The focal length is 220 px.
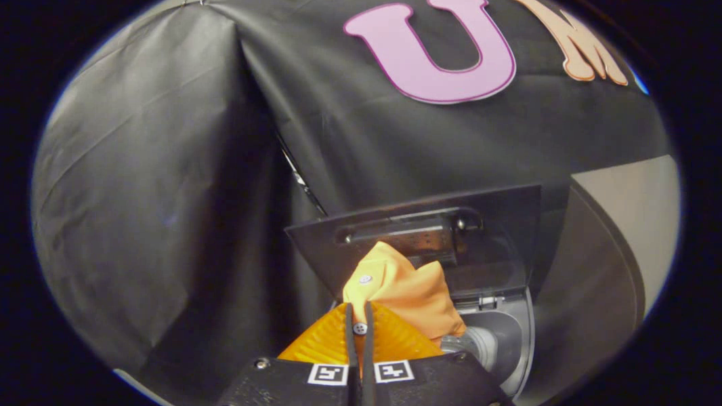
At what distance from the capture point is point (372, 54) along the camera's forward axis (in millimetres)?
280

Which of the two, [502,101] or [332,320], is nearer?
[332,320]

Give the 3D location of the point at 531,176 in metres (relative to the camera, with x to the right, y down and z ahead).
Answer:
(0.301, -0.059, 0.308)

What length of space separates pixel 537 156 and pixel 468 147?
130 mm

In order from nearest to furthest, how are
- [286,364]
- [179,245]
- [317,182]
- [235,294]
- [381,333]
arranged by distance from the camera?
[286,364] → [381,333] → [179,245] → [235,294] → [317,182]

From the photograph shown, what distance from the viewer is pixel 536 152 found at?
10.88 inches

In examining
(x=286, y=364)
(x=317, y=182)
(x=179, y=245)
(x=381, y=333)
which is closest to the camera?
(x=286, y=364)

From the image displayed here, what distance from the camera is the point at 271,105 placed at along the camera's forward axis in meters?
0.364

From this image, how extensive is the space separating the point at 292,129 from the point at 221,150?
0.142 meters

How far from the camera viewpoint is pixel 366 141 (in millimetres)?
384

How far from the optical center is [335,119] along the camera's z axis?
372 millimetres

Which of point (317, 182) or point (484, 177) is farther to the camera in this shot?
point (317, 182)

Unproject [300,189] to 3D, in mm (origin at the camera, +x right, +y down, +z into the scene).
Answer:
(-125, -33, 445)

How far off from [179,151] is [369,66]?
1.101 feet

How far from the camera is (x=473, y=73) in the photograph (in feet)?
0.804

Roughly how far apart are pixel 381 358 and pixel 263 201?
0.380 m

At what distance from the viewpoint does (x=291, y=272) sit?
432 mm

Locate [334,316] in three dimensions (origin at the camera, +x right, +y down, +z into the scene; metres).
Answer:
(-0.016, 0.075, 0.112)

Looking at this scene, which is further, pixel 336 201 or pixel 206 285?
pixel 336 201

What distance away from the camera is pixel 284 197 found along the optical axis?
42.6 centimetres

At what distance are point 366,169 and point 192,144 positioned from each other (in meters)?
0.318

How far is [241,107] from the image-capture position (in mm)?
321

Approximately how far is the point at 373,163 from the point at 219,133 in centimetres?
28.2
